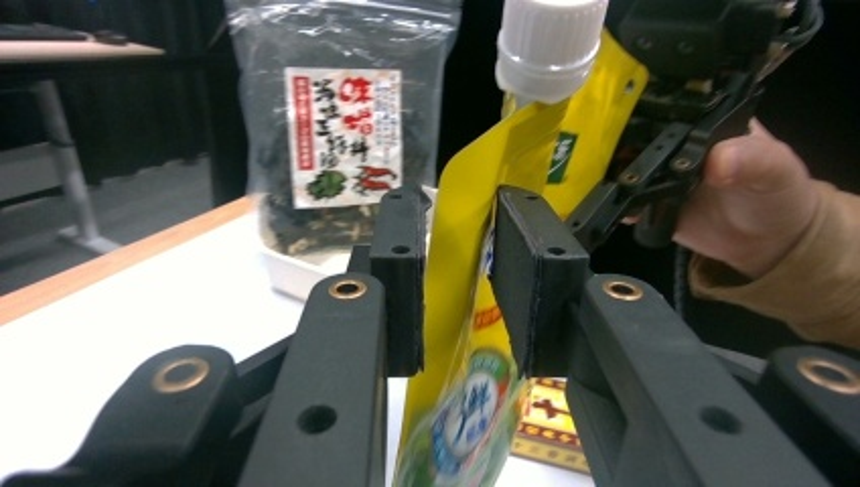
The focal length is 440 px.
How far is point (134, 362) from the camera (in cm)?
33.4
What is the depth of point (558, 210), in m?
0.18
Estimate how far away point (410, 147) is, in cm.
41.8
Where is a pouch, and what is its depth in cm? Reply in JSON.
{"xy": [477, 335], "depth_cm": 13.7}
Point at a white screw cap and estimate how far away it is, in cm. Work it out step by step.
Position in the image: (548, 45)
Edges: (497, 54), (595, 54)
Span in the image = 595 - 497 = 98 px
Physical span: about 2.3 cm
Distance = focal length * physical span / span in the image = 440 * 2.3 / 98 = 10.3 cm
